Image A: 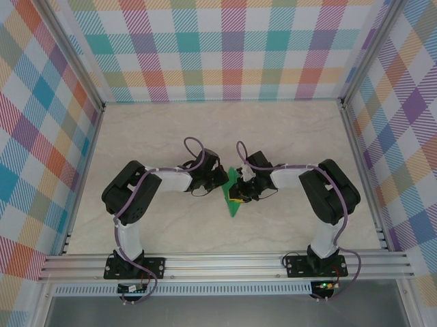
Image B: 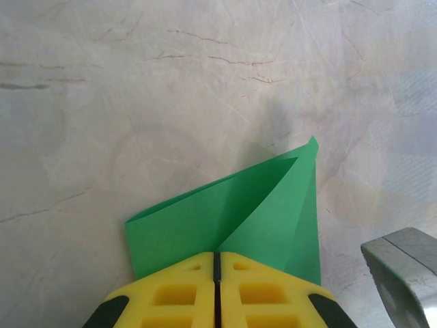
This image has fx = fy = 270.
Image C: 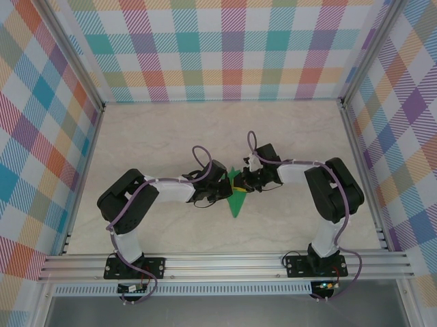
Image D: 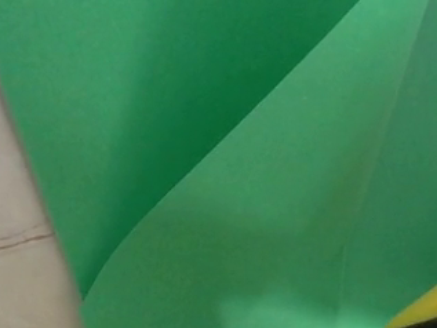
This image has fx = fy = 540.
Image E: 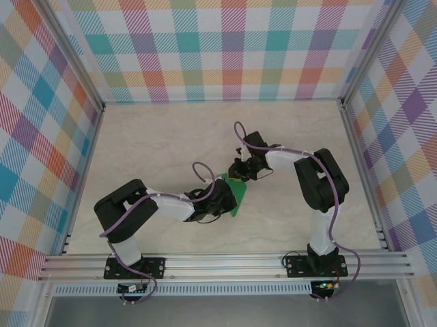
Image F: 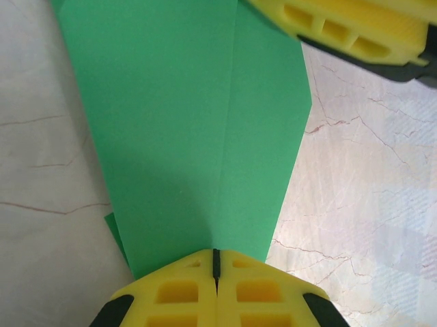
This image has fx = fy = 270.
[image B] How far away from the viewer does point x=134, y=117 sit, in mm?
Approx. 70mm

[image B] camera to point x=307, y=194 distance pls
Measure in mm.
Approx. 123mm

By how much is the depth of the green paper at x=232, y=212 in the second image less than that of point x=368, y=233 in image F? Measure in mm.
86mm

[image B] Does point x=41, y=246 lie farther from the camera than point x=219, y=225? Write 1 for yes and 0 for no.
0

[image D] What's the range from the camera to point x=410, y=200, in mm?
Approx. 116mm

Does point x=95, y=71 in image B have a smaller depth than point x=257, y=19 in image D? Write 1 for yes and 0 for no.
1

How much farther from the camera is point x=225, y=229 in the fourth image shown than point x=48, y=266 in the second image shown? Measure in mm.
27mm

